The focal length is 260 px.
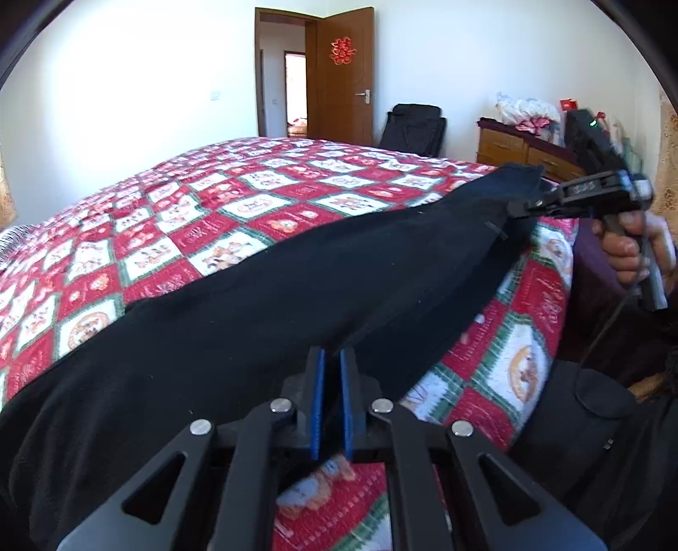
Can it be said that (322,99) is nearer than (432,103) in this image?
No

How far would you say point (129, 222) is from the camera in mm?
386

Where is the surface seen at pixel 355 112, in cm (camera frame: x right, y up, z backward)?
(25.2, 183.0, -223.7)

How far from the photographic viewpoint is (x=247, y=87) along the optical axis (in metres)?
1.856

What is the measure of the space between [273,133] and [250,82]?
2.113 metres

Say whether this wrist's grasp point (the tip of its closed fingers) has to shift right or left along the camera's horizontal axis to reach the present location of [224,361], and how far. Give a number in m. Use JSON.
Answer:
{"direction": "left", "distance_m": 0.062}

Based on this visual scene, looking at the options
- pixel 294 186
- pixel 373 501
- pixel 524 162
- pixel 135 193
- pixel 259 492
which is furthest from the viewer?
pixel 524 162

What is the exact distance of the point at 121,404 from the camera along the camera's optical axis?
0.104 meters

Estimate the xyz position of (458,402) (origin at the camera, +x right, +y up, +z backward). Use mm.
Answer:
(85, -76, -147)

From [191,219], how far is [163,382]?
30.6cm

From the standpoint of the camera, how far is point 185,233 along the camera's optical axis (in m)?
0.315

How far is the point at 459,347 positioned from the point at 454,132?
232.7 centimetres

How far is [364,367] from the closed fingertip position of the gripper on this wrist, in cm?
2.7

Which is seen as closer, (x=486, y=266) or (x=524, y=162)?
(x=486, y=266)

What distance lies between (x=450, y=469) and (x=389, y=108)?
2.779 m

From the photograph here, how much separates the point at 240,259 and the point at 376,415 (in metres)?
0.214

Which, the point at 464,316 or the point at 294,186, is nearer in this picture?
the point at 464,316

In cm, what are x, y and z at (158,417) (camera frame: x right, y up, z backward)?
(-9.4, -7.0, -10.6)

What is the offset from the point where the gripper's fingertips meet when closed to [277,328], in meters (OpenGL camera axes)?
(-0.034, 0.010, -0.031)

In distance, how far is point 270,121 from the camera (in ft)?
12.010

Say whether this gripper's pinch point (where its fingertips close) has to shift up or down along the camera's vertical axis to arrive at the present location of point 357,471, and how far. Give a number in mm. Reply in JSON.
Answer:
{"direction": "down", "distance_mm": 63}

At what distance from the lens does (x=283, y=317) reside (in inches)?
6.64

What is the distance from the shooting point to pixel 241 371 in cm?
13.5

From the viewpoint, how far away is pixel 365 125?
7.402ft

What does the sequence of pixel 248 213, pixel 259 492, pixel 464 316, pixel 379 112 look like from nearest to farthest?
pixel 259 492 → pixel 464 316 → pixel 248 213 → pixel 379 112

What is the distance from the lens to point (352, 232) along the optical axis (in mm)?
259

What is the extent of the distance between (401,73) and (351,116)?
2.422 feet
